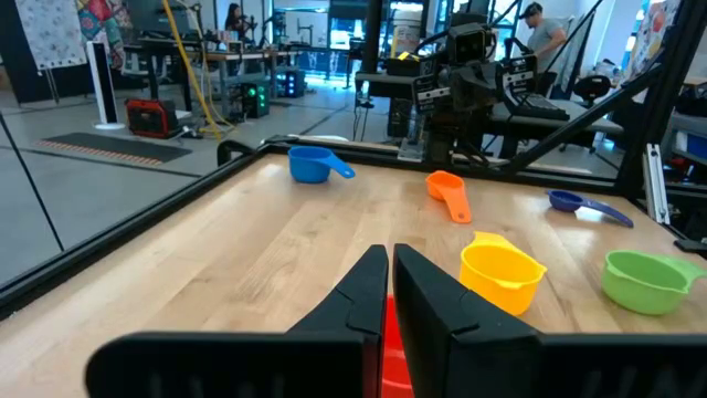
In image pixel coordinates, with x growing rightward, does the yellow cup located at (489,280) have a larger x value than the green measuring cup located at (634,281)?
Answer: no
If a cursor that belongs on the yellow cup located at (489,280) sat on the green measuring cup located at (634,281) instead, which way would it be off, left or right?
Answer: right
